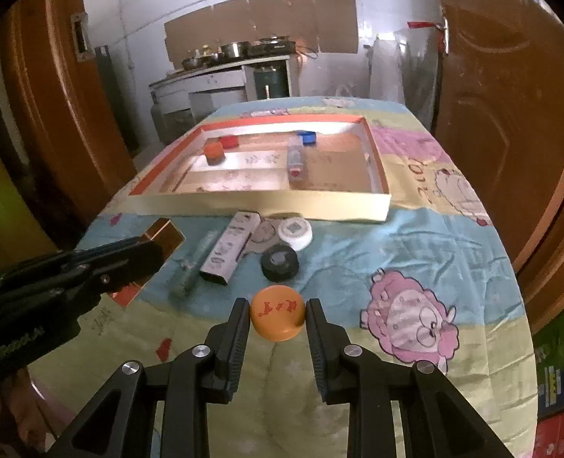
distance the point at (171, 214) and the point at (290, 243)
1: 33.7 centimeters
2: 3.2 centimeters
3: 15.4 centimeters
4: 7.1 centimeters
3
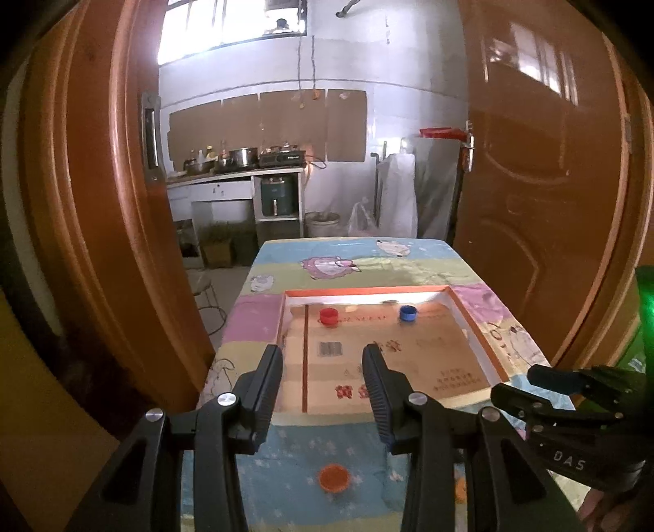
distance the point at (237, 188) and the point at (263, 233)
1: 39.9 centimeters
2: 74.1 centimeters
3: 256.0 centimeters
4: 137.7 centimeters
1
